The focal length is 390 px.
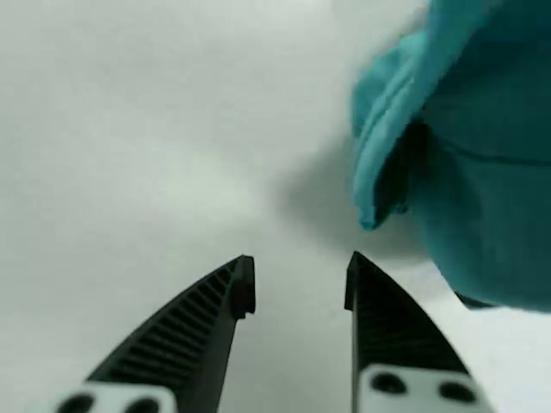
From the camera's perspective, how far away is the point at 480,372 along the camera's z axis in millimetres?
178

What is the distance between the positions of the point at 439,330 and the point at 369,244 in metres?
0.089

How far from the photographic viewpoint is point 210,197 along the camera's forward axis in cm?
17.6

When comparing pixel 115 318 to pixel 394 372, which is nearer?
pixel 394 372

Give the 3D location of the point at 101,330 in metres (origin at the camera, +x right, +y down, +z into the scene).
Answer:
(-0.078, 0.055, 0.174)

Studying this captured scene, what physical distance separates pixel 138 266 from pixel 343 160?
0.104 meters

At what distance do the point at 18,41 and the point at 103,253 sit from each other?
0.339 ft

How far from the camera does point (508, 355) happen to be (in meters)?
0.178

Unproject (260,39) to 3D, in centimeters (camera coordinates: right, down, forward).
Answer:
(-0.7, -7.6, 17.7)

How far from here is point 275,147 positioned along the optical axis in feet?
0.580

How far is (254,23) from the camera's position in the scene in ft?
0.580

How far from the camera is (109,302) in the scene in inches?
6.85

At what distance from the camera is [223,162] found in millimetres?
176

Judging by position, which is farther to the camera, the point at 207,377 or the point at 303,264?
the point at 303,264

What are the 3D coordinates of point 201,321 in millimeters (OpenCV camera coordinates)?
(-19, 29, 98)

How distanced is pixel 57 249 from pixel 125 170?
46mm

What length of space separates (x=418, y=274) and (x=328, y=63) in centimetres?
10.5

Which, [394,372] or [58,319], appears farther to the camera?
[58,319]

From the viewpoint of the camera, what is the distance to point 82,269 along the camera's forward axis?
0.174 meters

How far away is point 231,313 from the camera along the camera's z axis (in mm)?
112

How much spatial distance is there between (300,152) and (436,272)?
0.083 m
